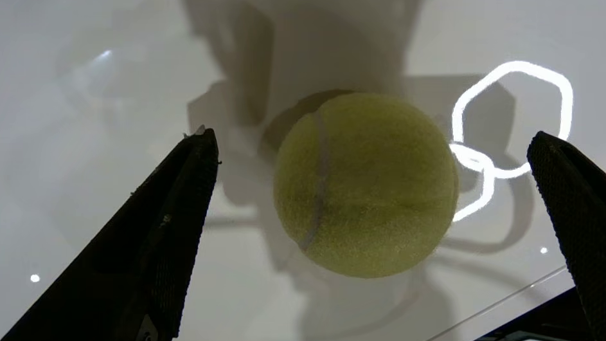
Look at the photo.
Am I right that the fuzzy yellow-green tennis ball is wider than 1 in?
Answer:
yes
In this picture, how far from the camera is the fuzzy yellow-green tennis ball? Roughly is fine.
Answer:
5 in
